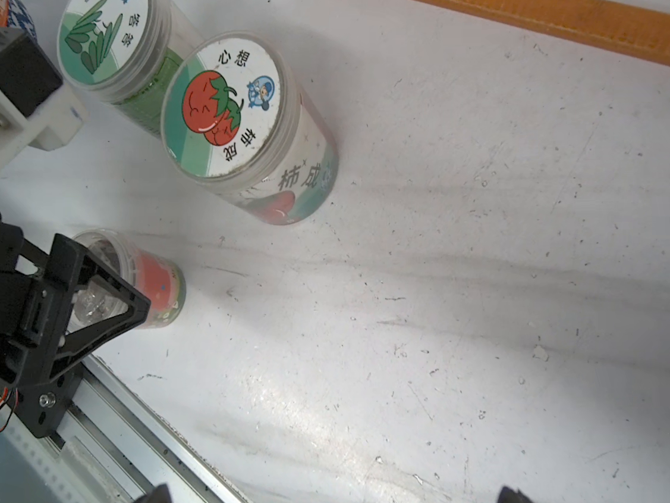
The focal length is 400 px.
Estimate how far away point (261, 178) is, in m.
0.224
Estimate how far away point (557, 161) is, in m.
0.240
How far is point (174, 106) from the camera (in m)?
0.232
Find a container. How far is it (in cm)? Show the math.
Pixel: (247, 137)
Endpoints: (187, 176), (306, 96)
Apparent size = sqrt((306 - 187)**2 + (176 - 96)**2) = 143 px
Actual size ~ 7.8 cm
Depth = focal length * actual size / apparent size = 400 * 7.8 / 143 = 21.8 cm
